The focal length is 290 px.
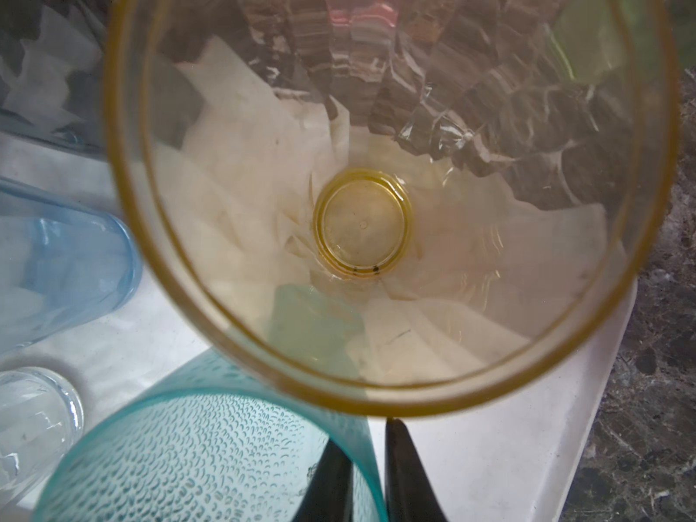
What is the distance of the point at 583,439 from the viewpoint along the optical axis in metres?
0.174

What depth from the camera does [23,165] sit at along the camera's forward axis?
0.597ft

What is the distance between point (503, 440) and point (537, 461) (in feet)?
0.089

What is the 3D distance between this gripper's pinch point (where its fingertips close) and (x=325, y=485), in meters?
0.030

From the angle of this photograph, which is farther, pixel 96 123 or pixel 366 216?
pixel 366 216

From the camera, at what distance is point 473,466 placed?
0.182 m

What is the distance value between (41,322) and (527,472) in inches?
10.68

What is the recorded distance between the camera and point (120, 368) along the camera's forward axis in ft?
0.601

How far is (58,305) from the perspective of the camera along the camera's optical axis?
0.132 metres

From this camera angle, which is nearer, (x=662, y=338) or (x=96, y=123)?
(x=96, y=123)

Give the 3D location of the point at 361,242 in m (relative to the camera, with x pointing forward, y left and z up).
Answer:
(0.181, -0.009, 0.010)

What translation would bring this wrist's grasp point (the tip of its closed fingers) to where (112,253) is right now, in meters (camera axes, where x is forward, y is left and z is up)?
(0.067, 0.125, 0.057)

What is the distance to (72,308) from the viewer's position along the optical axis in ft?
0.460

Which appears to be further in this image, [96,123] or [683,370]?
[683,370]

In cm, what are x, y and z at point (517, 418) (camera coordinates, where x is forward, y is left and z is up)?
(18.2, -11.1, -9.7)

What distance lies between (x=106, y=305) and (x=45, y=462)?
0.267 ft

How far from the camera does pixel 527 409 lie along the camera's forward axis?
0.597 ft

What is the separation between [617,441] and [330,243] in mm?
233

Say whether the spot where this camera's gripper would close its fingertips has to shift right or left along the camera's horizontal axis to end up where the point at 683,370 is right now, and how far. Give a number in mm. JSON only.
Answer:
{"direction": "right", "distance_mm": 227}

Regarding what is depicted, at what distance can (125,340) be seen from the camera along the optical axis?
0.183 metres

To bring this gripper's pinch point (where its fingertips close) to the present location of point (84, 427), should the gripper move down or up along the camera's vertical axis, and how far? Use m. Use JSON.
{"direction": "down", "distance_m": 0.040}

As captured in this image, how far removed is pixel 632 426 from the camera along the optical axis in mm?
186

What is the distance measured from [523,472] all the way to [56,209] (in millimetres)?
289

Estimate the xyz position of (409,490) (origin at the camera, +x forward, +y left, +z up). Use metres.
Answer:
(0.061, -0.013, -0.046)
